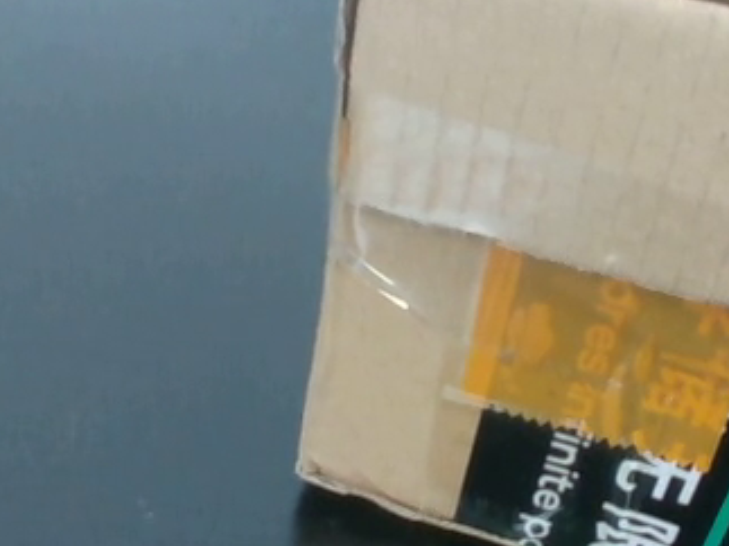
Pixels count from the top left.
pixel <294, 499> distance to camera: 11.7 inches
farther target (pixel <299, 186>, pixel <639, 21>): Pixel <299, 186>
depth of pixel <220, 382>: 12.8 inches
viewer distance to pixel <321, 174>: 15.9 inches
